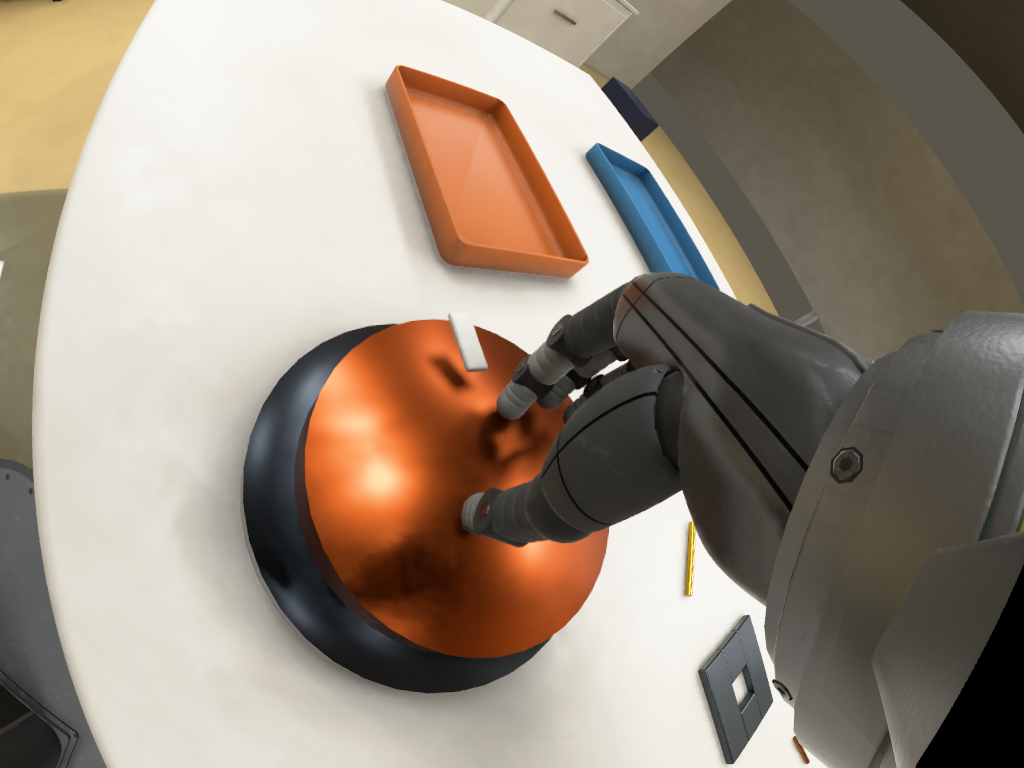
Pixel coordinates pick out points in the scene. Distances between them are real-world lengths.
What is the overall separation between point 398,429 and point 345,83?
0.33 m

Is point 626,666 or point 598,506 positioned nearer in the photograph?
point 598,506

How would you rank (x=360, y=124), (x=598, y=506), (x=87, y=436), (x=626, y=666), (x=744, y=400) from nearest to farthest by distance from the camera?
1. (x=744, y=400)
2. (x=598, y=506)
3. (x=87, y=436)
4. (x=626, y=666)
5. (x=360, y=124)

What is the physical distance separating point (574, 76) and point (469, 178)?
588mm

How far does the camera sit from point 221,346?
0.18 m

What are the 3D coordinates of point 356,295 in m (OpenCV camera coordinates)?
(-0.085, -0.048, 0.237)

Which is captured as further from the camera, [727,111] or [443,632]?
[727,111]

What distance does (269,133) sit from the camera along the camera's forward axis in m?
0.24

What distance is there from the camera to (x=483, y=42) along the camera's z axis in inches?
21.54

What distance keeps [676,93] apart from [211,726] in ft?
31.75

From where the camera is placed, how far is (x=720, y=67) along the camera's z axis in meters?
6.40

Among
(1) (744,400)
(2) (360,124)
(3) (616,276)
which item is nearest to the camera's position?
(1) (744,400)

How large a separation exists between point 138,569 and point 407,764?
5.34 inches

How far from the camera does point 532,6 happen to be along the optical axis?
92.79 inches

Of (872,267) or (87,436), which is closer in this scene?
(87,436)

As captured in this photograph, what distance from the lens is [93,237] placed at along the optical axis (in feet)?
0.49

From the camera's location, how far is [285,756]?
0.392 ft

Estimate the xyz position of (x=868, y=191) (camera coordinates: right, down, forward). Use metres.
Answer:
(5.413, -2.923, 5.004)

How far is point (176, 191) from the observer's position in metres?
0.19

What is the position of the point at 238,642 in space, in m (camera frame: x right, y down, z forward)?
(-0.104, 0.099, 0.133)

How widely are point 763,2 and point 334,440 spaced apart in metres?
9.96

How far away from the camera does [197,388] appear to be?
6.48 inches

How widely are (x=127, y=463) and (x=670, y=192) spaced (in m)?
0.79
